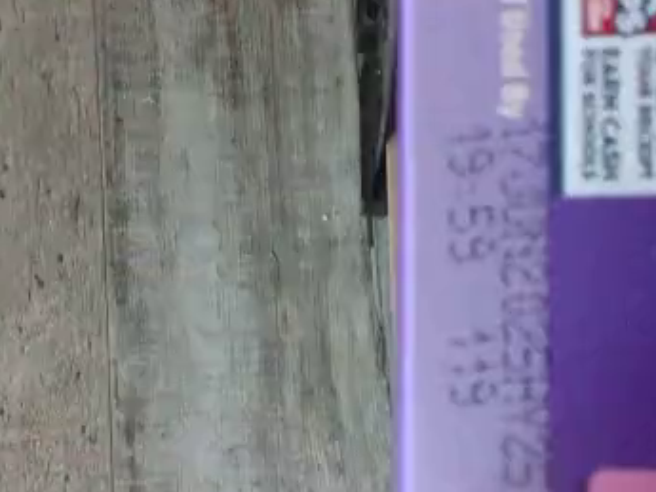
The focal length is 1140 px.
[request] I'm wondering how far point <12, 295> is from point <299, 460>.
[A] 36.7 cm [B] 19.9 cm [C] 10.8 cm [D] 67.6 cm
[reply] C
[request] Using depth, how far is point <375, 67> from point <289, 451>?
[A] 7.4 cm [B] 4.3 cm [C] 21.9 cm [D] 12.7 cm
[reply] D
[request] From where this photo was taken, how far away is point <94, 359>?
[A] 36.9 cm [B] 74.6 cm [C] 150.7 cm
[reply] A
